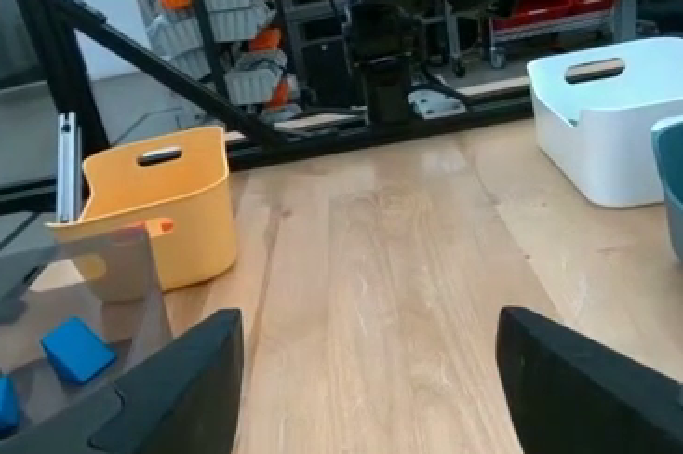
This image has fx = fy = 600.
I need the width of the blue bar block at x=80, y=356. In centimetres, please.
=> 4.0 cm
